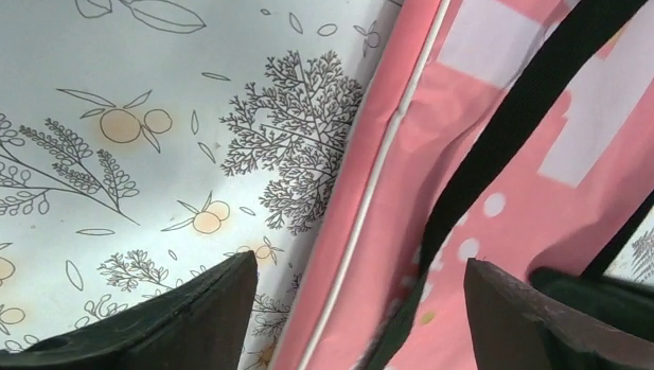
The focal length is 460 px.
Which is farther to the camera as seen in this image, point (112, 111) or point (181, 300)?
point (112, 111)

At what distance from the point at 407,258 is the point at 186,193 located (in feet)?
0.316

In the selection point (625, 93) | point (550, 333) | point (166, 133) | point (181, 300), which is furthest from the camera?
point (625, 93)

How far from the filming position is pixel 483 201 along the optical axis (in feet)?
0.662

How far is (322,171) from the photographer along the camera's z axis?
19.1 cm

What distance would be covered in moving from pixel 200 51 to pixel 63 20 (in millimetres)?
36

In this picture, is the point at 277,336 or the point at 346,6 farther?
the point at 277,336

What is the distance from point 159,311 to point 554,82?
0.169m

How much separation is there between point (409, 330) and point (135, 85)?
0.155 m

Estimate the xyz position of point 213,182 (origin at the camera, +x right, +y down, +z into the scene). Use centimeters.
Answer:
(-4.1, -0.1, 17.1)

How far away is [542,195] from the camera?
21.1cm

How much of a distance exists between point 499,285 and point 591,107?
5.10 inches

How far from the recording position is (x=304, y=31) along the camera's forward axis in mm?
160

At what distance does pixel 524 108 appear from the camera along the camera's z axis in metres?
0.185

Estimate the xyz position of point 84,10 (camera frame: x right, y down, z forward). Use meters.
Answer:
(-0.064, -0.046, 0.130)

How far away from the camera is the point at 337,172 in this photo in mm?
195

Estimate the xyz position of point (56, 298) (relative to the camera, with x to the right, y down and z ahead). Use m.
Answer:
(-0.094, 0.040, 0.164)

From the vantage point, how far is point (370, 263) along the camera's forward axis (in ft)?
0.630

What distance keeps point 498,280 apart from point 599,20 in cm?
12.8

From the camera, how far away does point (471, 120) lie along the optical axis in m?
0.182

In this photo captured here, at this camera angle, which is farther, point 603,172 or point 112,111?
point 603,172

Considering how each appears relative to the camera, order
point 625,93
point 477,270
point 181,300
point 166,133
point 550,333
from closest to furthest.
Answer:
1. point 550,333
2. point 181,300
3. point 477,270
4. point 166,133
5. point 625,93

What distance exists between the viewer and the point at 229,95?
0.159 m
